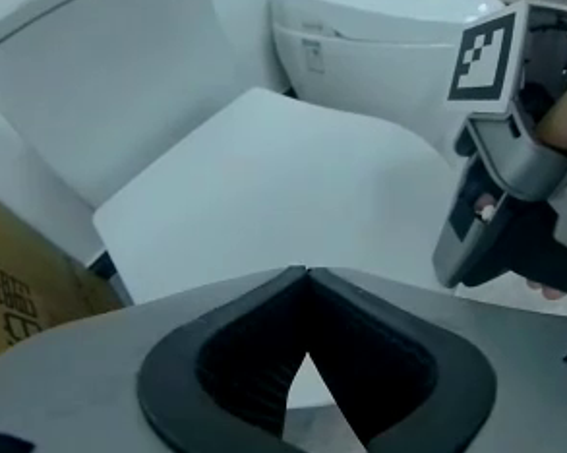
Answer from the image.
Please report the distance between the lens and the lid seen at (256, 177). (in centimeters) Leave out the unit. 39.9
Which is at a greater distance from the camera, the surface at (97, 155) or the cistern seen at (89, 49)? surface at (97, 155)
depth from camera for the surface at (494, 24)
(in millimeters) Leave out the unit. 116
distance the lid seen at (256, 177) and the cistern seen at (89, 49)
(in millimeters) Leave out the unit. 283
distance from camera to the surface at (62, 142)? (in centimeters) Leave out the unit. 34.5
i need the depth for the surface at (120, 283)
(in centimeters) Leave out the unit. 86.8
